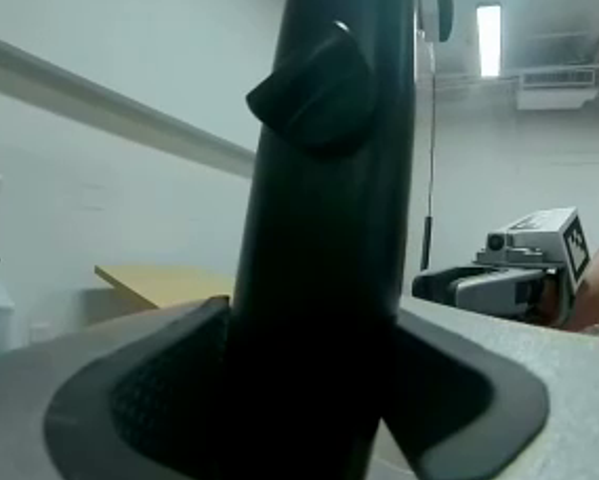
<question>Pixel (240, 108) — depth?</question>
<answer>Estimated at 75.3 in.</answer>
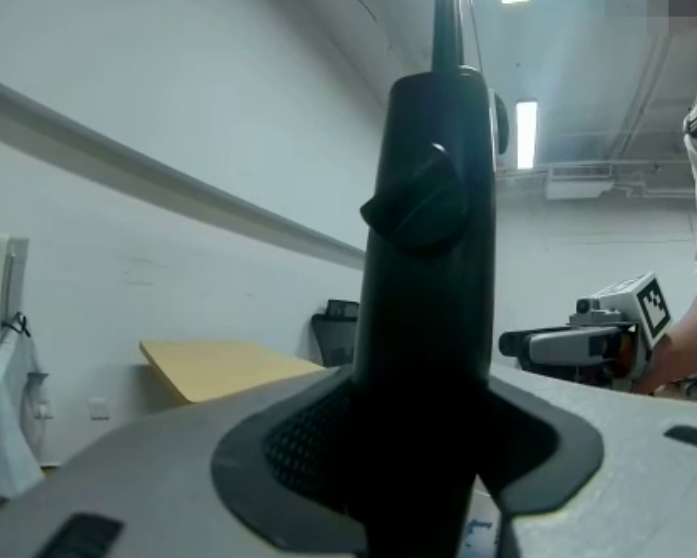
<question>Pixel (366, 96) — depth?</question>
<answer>Estimated at 84.7 in.</answer>
